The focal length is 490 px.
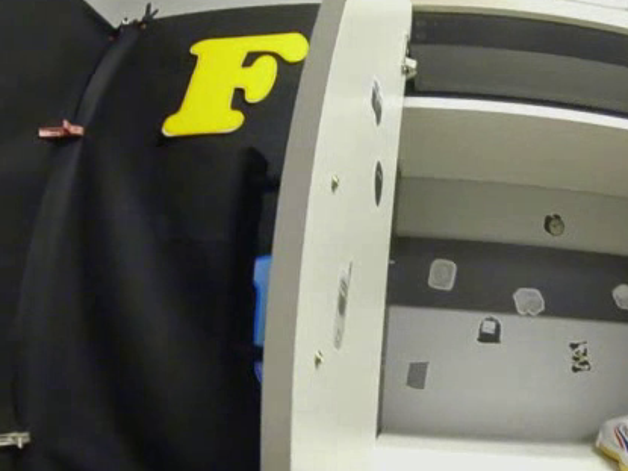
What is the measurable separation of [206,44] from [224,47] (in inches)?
2.20

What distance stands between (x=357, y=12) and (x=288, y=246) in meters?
0.182

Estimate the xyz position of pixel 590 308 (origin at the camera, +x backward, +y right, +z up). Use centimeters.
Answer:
(-63.7, 41.5, -10.8)

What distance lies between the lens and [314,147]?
8.82 inches

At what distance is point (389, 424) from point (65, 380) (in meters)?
0.671

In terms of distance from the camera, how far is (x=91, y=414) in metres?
0.858

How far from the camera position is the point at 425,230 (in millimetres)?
727

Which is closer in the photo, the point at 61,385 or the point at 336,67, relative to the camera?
the point at 336,67

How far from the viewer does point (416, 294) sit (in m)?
0.707

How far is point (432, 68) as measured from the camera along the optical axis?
2.339 feet

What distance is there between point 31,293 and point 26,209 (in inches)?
7.85

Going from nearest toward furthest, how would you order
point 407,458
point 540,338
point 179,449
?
point 407,458 < point 540,338 < point 179,449

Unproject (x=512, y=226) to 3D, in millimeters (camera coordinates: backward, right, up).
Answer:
(-697, 297, 25)

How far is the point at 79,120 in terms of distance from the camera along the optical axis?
1068 mm

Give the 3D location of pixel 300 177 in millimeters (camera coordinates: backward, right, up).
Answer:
(-222, -7, 30)

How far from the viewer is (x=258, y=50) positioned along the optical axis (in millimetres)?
1047

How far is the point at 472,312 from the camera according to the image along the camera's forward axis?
68.0 cm

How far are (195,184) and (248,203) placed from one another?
130 millimetres

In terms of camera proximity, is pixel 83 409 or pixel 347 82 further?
pixel 83 409

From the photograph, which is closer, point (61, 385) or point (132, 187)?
point (61, 385)

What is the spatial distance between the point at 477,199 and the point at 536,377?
32.6cm

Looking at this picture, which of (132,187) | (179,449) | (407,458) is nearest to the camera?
(407,458)

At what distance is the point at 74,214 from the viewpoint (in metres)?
0.997
